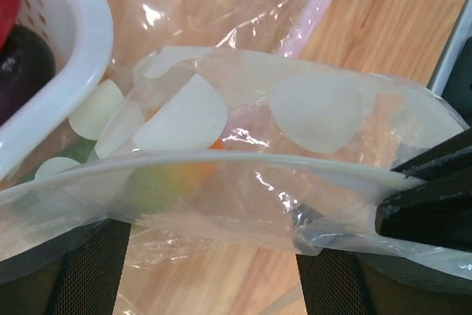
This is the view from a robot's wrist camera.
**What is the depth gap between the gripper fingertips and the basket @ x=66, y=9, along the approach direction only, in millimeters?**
57mm

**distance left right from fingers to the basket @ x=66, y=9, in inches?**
Left by 2.3in

